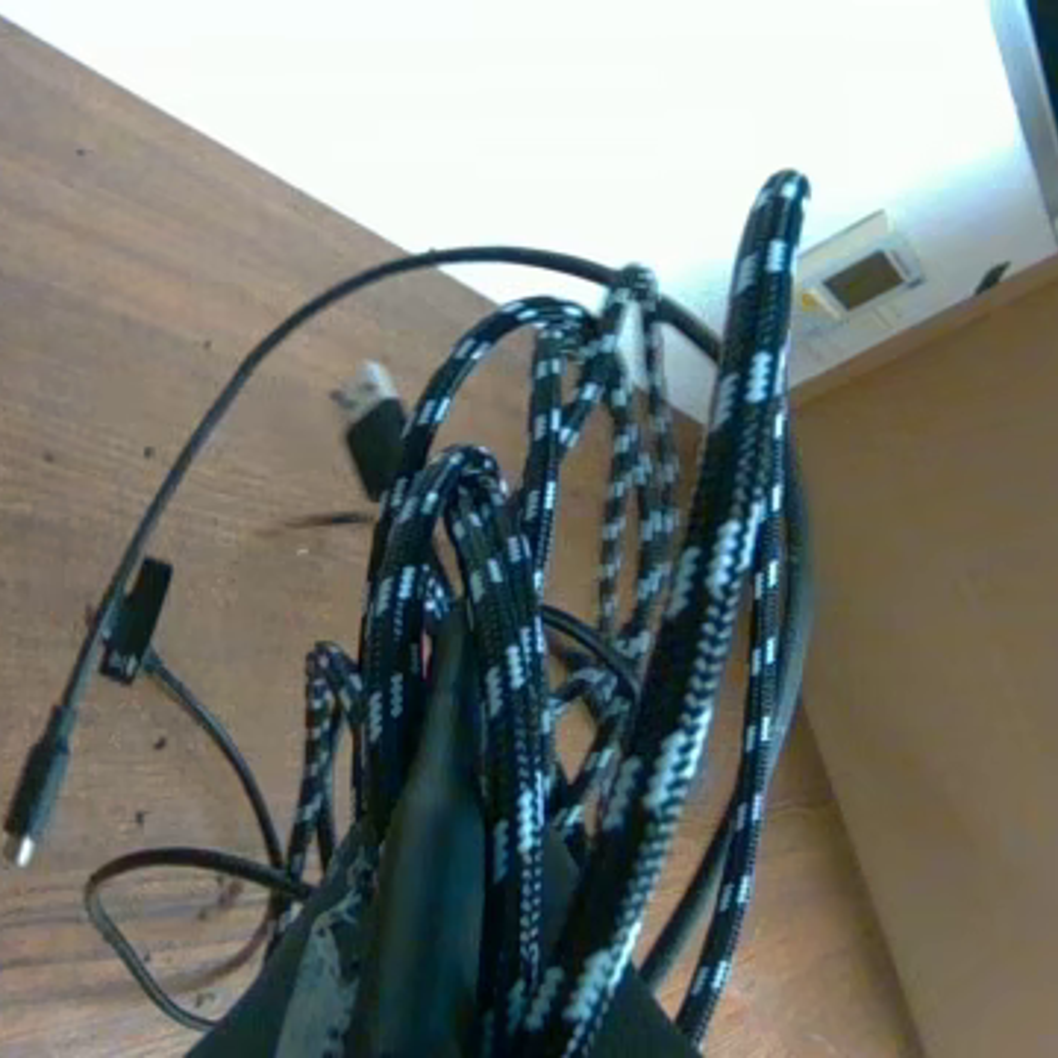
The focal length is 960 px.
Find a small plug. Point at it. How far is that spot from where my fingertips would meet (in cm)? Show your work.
Where the fingertips would meet: at (465, 868), depth ≈ 9.5 cm
Small plug: at (45, 768), depth ≈ 31.2 cm
Forward = object depth − fingertip depth = 31.2 − 9.5 = 21.7 cm
Right of the fingertips ≈ -14.0 cm
Down from the fingertips ≈ 4.4 cm
Distance = √(forward² + right² + down²) = √(21.7² + (-14.0)² + 4.4²) = 26.2 cm
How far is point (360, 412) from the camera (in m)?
0.54
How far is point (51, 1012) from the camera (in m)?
0.28
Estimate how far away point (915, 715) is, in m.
0.89
